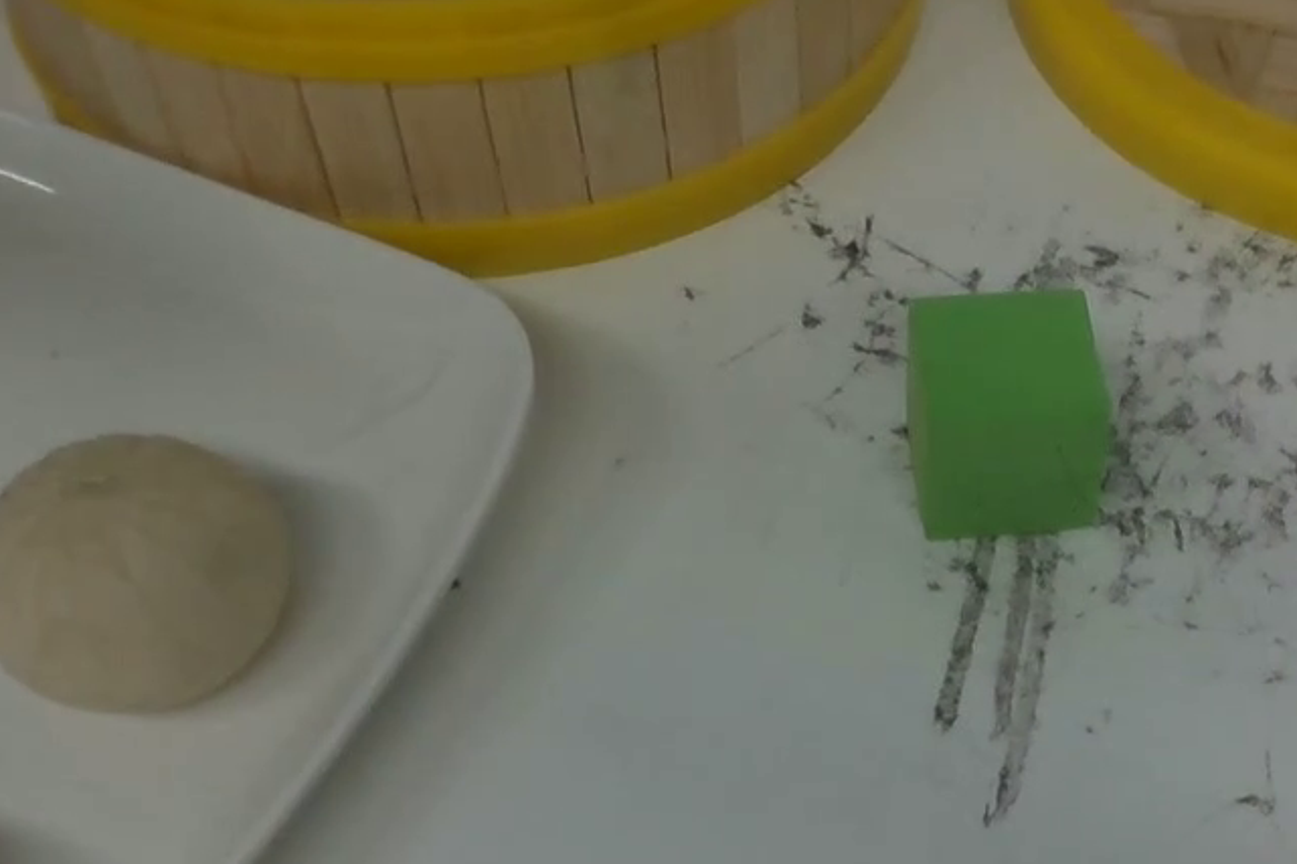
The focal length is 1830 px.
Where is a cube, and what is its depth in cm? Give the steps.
Pixel: (1010, 415)
Endpoints: (1002, 293), (1016, 535)
Size in pixels = √((1016 - 1002)² + (535 - 293)²) = 242 px
Real size ≈ 4.7 cm
Depth = focal length · real size / size in pixels = 1830 · 4.7 / 242 = 35.5 cm
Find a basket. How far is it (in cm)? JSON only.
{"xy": [516, 85], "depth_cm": 36.8}
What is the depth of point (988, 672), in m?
0.346
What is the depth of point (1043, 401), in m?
0.340
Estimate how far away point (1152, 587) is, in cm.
35.8
